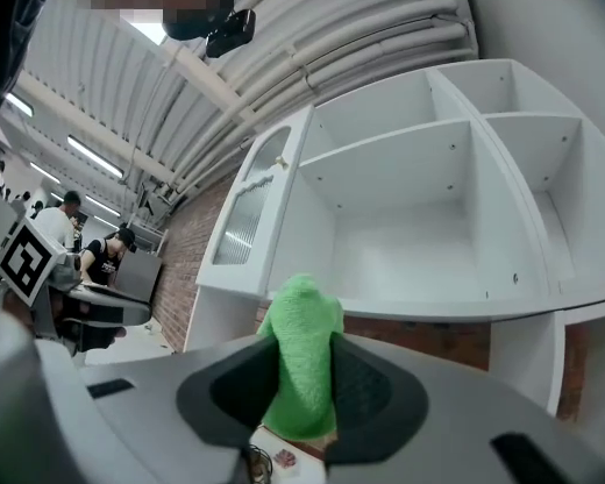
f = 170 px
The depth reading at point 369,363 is 6.2 centimeters.
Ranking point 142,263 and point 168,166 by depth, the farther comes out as point 168,166.
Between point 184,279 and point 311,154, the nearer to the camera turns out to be point 311,154.
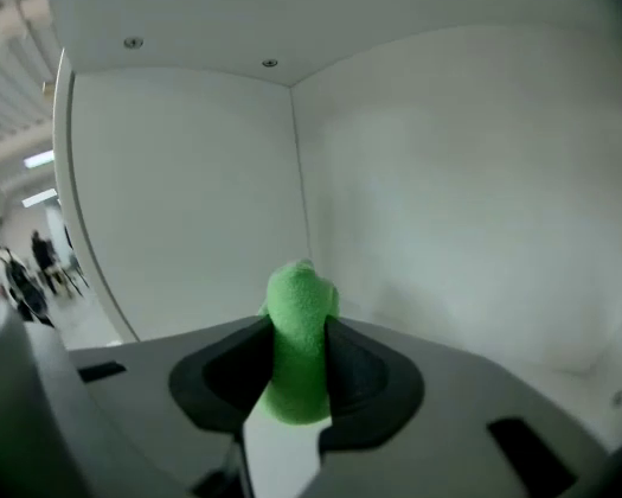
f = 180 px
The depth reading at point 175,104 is 10.6 centimeters.
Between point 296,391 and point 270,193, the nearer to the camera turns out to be point 296,391.
